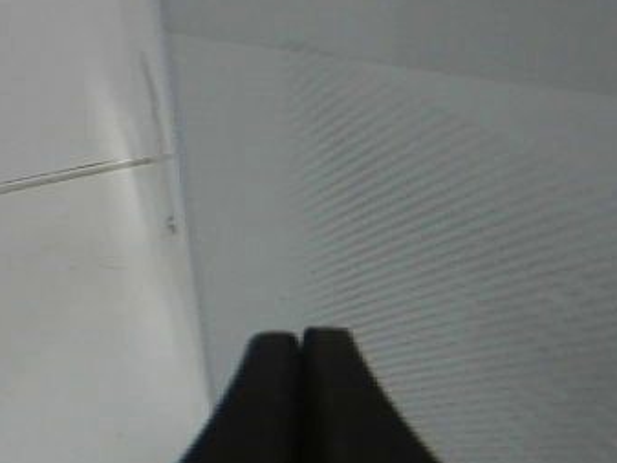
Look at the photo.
Which one's further back, the spot at pixel x=390, y=275 or the spot at pixel x=162, y=452?
spot at pixel x=162, y=452

Along the viewing direction, how far away is the spot at pixel x=118, y=297? I need it in centimetres. Leave out the unit.
44.4

Calculate the distance from the spot at pixel x=390, y=275 to the spot at pixel x=174, y=315. I need it in centimetres. Leave out the unit.
25.1

Could you check if the spot at pixel x=57, y=119 is closer to the camera than 100 cm?
Yes

Range to the spot at pixel x=370, y=328? I need it in centimetres. Leave out the unit.
21.4

Could you estimate how far the spot at pixel x=356, y=436 is from the camera? I need it in centimetres. Leave out the unit.
9.0

